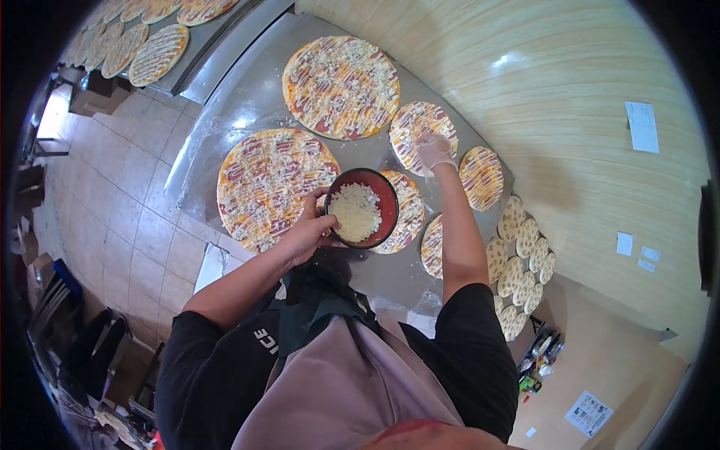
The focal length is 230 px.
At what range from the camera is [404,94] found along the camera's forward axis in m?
0.51

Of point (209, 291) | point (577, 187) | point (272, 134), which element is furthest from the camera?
point (577, 187)

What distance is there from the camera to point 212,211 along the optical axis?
0.43 meters

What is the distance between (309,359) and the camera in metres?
0.18

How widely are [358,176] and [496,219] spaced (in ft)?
1.77

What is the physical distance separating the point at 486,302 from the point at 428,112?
0.48m

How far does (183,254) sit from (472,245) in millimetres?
1417

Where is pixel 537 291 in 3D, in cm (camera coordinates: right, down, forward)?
(102.6, 32.2, 105.9)

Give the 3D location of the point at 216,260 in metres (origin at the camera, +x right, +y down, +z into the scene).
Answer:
(-0.837, 0.131, 1.105)

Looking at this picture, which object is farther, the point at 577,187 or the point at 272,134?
the point at 577,187

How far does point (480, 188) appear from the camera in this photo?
0.64 m

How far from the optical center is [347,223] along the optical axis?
0.44 meters

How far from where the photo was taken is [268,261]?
329 mm

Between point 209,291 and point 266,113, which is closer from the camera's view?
point 209,291

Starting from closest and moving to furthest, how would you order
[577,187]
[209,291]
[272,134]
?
[209,291] → [272,134] → [577,187]

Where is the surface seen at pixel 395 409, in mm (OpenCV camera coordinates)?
(27, 151, 160)

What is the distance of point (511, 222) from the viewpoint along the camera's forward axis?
0.83 metres

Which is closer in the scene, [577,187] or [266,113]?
[266,113]

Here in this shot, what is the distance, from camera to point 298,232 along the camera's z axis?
0.34 m

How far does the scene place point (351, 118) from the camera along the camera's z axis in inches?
18.64

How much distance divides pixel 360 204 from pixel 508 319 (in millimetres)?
1087

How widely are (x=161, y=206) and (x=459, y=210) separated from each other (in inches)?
57.11

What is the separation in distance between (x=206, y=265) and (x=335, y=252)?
3.252 feet
